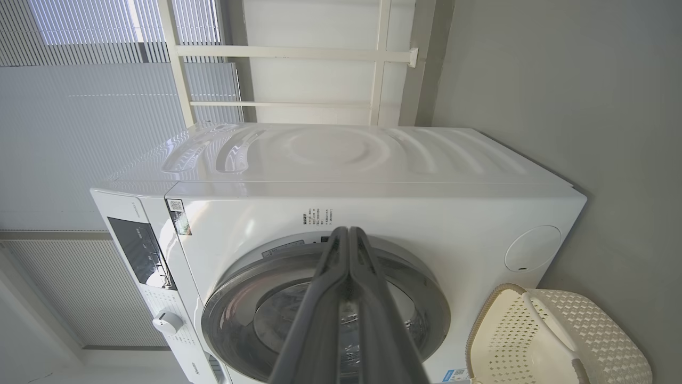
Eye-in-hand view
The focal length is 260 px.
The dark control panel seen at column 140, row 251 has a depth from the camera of 402 mm.
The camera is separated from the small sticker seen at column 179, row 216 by 378 mm.
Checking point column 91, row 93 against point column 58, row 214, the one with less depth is point column 91, row 93.
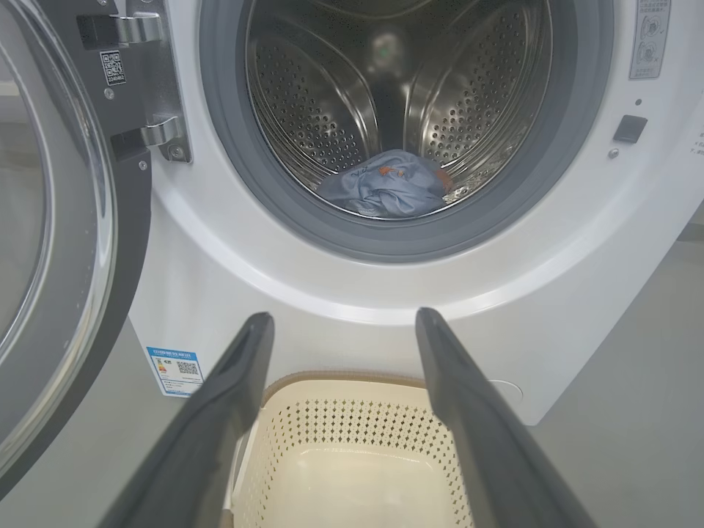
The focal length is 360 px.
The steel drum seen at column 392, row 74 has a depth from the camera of 559 mm.
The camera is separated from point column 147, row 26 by 242 mm.
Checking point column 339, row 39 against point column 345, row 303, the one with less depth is point column 345, row 303.
